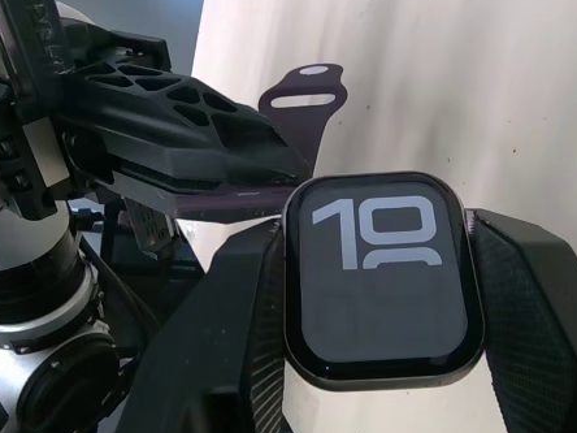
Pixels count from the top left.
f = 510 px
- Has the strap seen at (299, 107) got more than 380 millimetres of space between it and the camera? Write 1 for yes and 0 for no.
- 0
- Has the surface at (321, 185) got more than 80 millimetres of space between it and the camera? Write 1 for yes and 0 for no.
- 1
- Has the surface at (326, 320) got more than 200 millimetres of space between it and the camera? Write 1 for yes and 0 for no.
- 0
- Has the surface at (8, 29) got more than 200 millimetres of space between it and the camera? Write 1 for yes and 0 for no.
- 0
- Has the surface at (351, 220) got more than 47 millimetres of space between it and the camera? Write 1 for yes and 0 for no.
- 1
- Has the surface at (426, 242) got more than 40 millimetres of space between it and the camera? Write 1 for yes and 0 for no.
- 1
